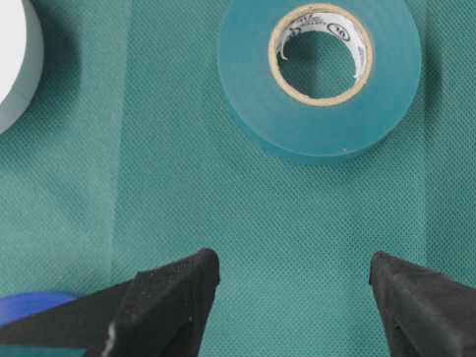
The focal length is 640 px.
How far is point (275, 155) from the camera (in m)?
0.236
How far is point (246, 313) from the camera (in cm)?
23.4
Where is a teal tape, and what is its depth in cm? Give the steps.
Pixel: (307, 133)
Opposite edges: (221, 82), (418, 82)
Size in the image = 418 - 221 = 197 px
Actual size ≈ 6.9 cm
Distance = focal length * actual size / size in the image = 640 * 6.9 / 197 = 22.4 cm
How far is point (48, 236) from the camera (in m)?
0.228
